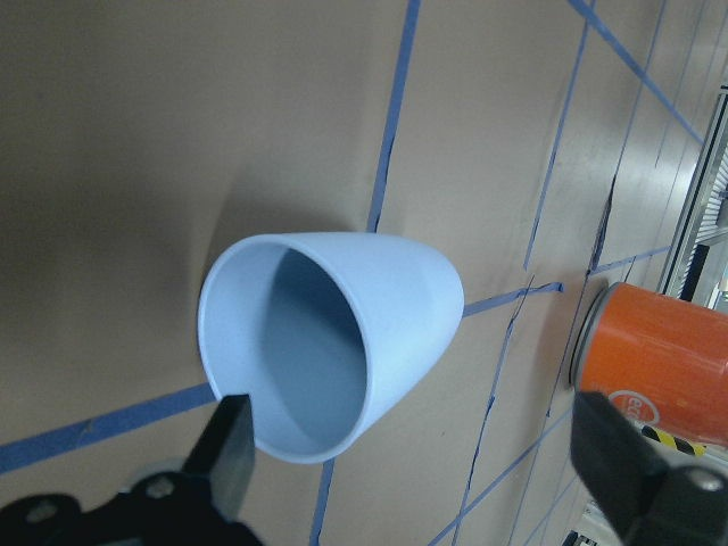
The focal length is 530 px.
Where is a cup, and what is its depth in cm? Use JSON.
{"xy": [322, 324], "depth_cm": 25.2}
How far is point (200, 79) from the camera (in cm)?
17.6
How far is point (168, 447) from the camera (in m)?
0.210
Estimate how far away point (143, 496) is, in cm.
9.4
